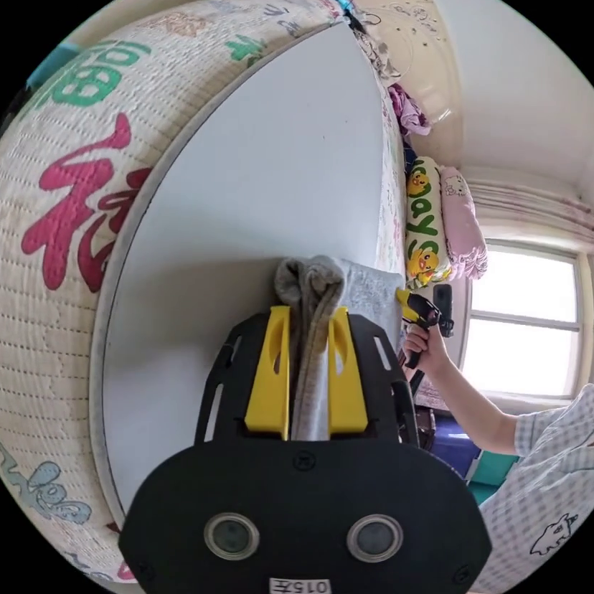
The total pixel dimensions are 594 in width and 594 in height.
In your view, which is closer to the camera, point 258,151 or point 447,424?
point 258,151

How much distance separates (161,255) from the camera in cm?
9.3

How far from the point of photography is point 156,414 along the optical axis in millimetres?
89

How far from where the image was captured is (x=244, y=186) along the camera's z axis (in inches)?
5.31

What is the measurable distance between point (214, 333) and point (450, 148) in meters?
2.420

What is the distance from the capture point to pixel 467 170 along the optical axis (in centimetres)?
134.1

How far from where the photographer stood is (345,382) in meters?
0.073

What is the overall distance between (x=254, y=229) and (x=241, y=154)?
61 mm

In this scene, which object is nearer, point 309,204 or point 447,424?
point 309,204

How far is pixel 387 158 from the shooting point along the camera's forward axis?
64.8 cm

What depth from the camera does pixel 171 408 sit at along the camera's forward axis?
9.9 centimetres

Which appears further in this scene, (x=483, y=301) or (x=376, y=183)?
(x=483, y=301)

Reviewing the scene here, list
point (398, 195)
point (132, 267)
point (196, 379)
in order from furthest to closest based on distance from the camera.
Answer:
point (398, 195)
point (196, 379)
point (132, 267)

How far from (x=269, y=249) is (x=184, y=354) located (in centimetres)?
10.3

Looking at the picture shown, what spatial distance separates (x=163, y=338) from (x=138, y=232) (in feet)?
0.192

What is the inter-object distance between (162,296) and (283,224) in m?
0.120

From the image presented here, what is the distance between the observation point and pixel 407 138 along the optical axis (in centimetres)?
121.7

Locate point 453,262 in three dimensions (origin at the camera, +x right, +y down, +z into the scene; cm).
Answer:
(97.2, -22.7, 101.8)

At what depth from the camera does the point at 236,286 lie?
0.458ft

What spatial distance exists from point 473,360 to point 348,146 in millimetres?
1980

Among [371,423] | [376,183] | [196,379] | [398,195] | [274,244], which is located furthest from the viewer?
[398,195]

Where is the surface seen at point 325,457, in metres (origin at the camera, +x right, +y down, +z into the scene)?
(0.007, 0.045, 0.045)

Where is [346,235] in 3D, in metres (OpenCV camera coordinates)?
(0.075, -0.095, 0.297)
